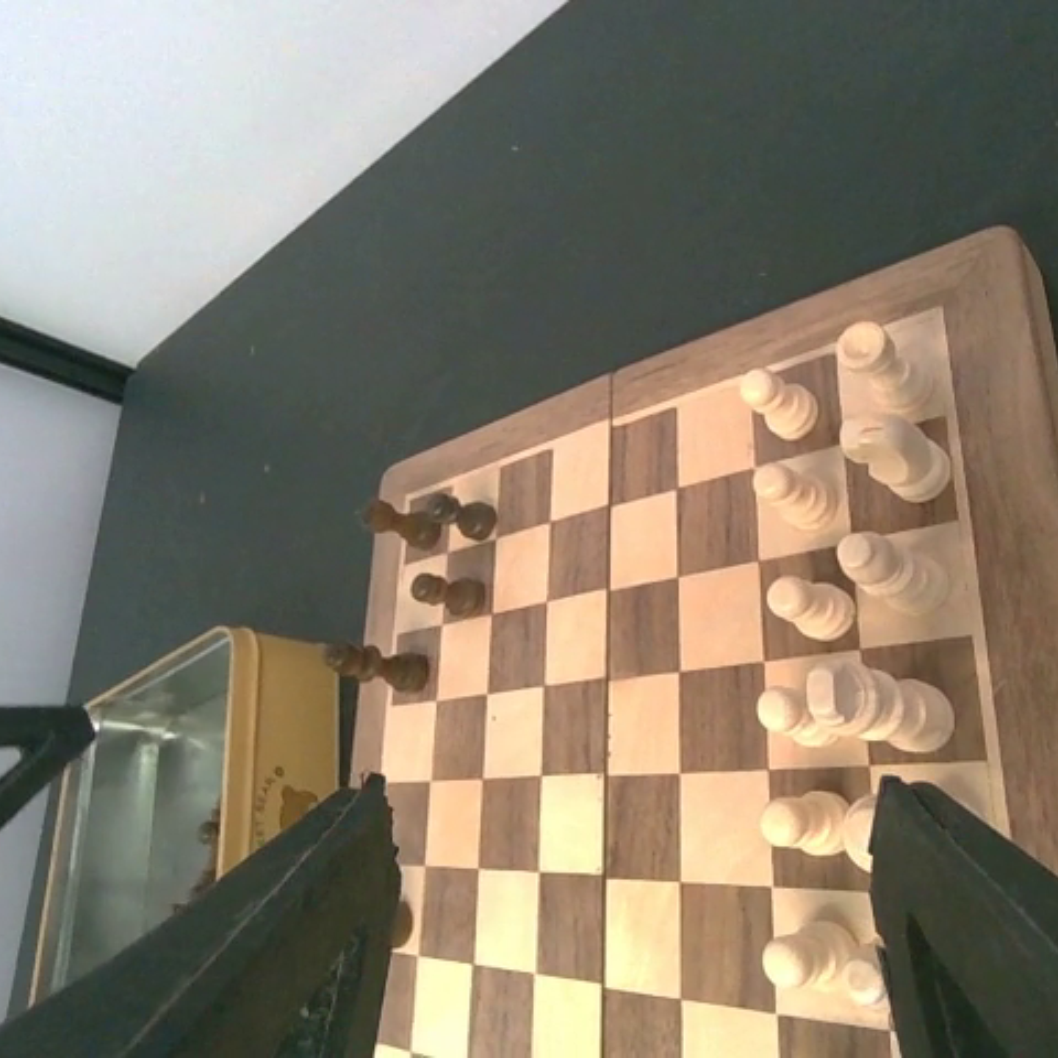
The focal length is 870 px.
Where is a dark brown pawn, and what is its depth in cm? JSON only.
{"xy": [463, 596], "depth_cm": 33.8}
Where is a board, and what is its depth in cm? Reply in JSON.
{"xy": [585, 770], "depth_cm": 28.1}
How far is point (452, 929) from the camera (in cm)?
30.1
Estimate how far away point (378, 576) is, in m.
0.389
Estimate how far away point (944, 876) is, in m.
0.073
